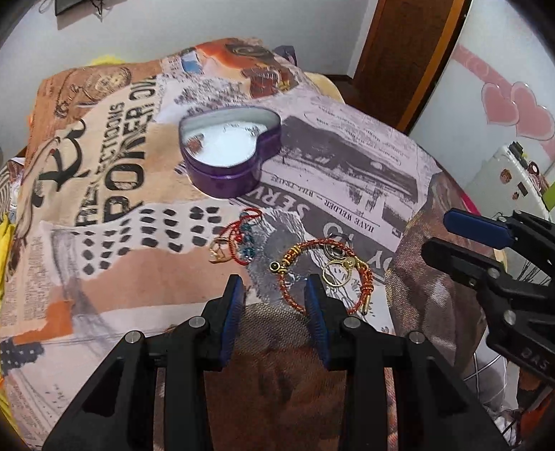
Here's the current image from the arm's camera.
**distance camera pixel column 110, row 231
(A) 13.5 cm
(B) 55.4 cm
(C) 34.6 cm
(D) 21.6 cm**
(A) 13.5 cm

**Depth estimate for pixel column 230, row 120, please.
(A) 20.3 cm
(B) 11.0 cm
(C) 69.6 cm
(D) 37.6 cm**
(A) 20.3 cm

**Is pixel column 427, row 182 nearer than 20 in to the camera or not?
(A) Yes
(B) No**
(A) Yes

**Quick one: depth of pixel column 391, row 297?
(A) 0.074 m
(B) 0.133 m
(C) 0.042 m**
(B) 0.133 m

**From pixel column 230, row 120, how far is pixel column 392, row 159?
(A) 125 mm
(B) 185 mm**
(B) 185 mm

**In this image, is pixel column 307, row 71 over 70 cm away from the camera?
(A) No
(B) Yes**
(B) Yes

